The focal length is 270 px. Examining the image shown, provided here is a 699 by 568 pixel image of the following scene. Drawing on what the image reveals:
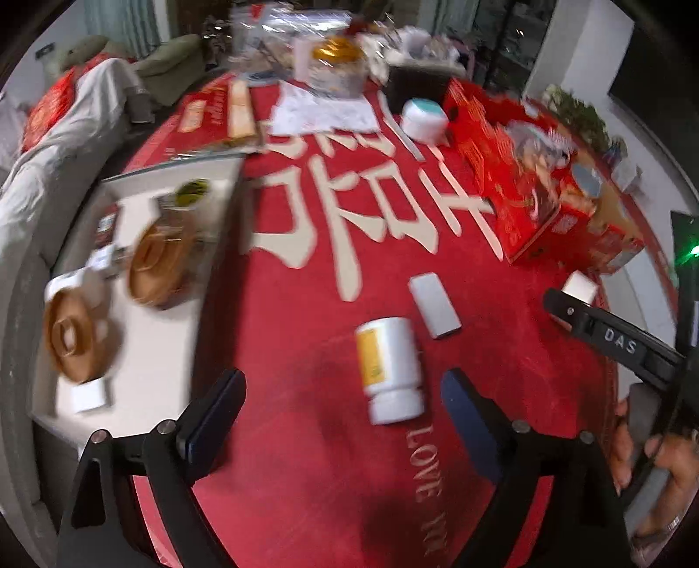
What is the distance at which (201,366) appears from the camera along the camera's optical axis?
0.158 m

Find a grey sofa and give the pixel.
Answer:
(57, 153)

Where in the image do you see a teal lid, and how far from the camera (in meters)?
(428, 107), 0.276 meters

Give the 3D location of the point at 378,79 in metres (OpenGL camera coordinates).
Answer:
(0.069, 0.428, -0.392)

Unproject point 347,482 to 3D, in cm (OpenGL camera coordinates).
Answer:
(0.3, -12.0, -14.7)

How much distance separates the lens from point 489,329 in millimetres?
201

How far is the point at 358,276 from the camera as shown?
0.213m

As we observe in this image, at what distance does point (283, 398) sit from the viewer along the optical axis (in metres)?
0.169

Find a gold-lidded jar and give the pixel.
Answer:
(337, 66)

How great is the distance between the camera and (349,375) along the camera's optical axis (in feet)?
0.586

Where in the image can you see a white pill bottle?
[389, 372]

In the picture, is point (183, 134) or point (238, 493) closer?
point (238, 493)

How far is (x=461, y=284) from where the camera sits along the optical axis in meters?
0.218

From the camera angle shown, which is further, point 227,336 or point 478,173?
point 478,173

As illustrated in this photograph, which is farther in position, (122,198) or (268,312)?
(122,198)

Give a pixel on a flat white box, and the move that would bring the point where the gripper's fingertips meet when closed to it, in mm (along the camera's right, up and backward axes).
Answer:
(434, 305), offset (69, 30, -66)

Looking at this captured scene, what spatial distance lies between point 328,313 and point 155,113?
1.698 m

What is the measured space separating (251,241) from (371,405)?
16.5 centimetres

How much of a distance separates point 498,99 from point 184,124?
0.487 meters

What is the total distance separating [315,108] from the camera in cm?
33.0

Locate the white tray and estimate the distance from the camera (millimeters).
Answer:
(153, 350), 168 millimeters

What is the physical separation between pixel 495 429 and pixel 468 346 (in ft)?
0.446

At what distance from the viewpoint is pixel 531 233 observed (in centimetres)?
19.3
